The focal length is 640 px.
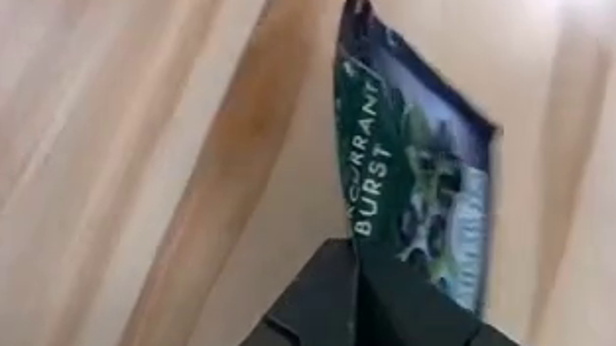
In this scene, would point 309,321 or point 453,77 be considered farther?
point 453,77

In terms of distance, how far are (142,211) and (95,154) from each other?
12mm

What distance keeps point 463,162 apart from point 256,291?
0.06 metres

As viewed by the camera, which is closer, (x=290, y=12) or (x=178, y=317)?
(x=178, y=317)

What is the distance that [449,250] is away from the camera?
143 millimetres

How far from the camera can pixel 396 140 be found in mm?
135

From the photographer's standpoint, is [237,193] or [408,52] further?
[408,52]

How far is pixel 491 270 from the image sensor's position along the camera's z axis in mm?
162

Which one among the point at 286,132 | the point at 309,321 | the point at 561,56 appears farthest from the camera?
the point at 561,56

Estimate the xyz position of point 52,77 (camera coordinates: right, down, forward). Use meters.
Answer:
(-0.042, -0.016, 0.103)

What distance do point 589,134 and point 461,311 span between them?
0.476ft

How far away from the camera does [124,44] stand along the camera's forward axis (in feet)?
0.36

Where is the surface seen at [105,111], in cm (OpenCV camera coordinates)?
(-3.4, -1.1, 10.8)

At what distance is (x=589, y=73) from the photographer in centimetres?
20.6

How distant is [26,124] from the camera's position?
0.327ft

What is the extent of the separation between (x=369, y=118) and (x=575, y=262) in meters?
0.10

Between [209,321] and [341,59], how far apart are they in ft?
0.18

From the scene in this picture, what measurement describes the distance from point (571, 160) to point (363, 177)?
9.7cm

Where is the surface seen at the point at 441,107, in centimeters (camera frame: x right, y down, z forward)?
(3.1, -1.6, 15.0)

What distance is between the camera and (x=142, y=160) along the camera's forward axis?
11.0cm

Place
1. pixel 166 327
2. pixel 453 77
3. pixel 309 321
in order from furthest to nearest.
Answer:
pixel 453 77 → pixel 166 327 → pixel 309 321

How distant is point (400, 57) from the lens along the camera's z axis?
0.14m

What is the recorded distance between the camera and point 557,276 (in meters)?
0.18
